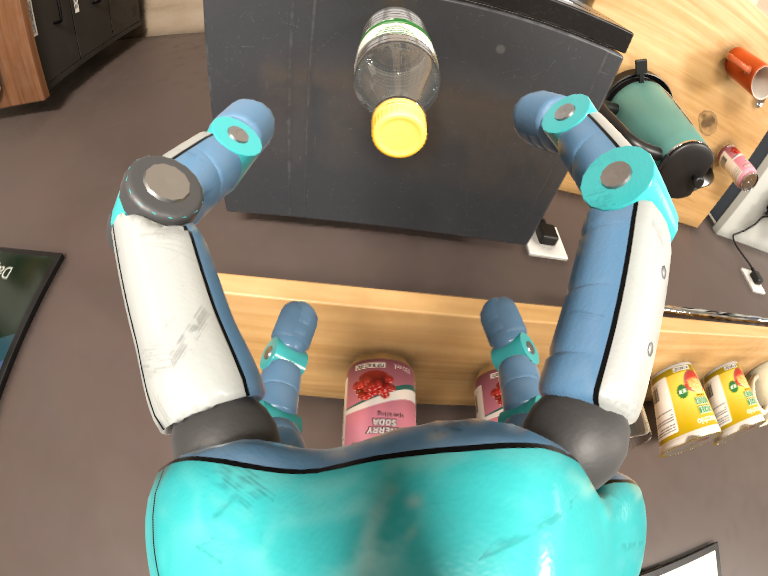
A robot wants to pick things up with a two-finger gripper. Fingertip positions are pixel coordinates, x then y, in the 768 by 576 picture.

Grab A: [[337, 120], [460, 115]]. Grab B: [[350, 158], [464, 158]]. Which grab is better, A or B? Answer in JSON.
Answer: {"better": "A", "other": "misses"}

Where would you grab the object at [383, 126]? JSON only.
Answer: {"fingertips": [[355, 113], [440, 110]]}

